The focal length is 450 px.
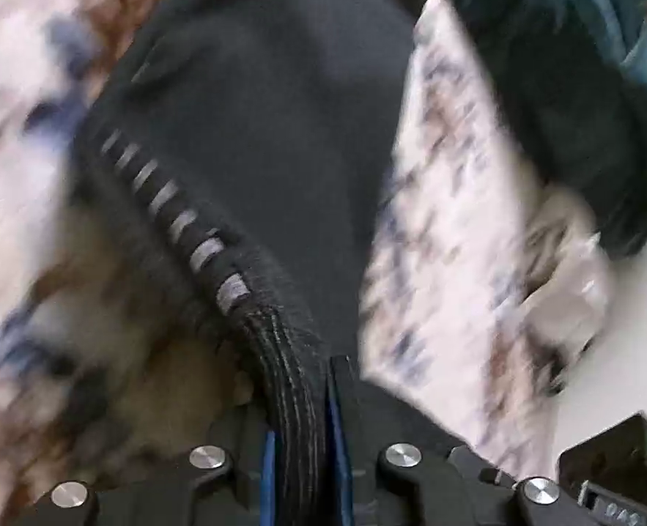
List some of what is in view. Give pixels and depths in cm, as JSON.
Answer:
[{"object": "dark teal cloth", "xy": [567, 47], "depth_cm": 63.0}, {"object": "black garment", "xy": [289, 135], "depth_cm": 28.9}]

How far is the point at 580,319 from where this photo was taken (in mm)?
780

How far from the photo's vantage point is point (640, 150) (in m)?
0.706

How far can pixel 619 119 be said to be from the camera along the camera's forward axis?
0.683 m

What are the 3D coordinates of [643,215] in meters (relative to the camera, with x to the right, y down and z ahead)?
(0.720, -0.101, 0.813)

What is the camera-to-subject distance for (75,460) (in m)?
0.183

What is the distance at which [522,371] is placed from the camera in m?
0.707

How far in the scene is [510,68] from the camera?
0.695 meters

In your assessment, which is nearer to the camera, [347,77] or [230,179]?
[230,179]

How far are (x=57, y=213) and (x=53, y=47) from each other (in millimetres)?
93

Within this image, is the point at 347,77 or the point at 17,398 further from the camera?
the point at 347,77

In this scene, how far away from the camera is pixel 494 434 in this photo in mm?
593

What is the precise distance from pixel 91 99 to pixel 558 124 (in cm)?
80.4

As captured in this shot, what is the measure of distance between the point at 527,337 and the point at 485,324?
220mm

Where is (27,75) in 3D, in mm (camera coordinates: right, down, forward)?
(-150, -96, 177)

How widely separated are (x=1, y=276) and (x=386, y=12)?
0.421 meters

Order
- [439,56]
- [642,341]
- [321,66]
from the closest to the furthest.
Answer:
[321,66] < [439,56] < [642,341]

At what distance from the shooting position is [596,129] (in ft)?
2.346
